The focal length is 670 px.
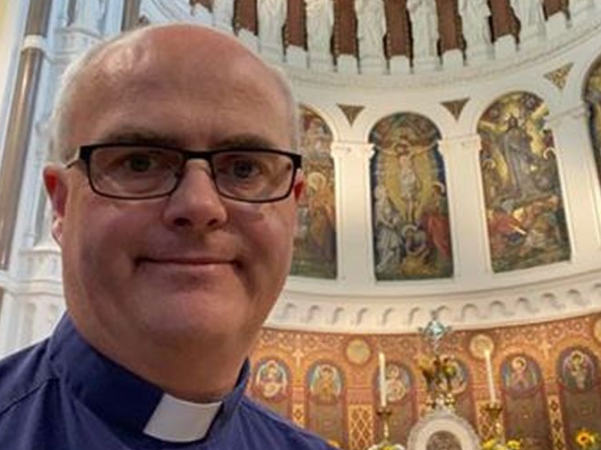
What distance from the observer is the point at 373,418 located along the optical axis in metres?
10.3

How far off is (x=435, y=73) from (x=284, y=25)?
3.07m

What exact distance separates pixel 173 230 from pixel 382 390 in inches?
351

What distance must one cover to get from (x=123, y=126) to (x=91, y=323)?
0.27 metres

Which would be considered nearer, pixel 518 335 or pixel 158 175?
pixel 158 175

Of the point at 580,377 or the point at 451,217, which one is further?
the point at 451,217

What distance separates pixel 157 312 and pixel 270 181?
247 millimetres

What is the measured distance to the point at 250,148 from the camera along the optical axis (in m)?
0.96

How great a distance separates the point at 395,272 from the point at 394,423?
2608 millimetres

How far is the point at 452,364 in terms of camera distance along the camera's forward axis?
34.3ft

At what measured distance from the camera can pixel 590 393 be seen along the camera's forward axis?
9.42m

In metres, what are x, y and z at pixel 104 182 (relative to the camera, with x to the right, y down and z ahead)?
(-0.26, -0.06, 0.93)

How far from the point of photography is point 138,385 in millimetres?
931

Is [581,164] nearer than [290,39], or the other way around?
[581,164]

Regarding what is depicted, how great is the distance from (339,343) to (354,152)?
11.9ft

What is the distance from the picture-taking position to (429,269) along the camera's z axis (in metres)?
11.6

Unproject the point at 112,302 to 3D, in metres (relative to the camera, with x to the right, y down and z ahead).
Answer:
(-0.25, 0.10, 0.90)

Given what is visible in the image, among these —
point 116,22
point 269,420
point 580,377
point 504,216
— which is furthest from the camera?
point 504,216

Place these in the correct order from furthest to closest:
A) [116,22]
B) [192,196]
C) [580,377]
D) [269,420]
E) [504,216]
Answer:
1. [504,216]
2. [580,377]
3. [116,22]
4. [269,420]
5. [192,196]

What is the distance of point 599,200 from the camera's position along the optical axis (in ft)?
34.2

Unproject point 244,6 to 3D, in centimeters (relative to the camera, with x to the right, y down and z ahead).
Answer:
(-105, -415, 1288)

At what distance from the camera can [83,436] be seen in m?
0.91

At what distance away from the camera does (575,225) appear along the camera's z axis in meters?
10.5
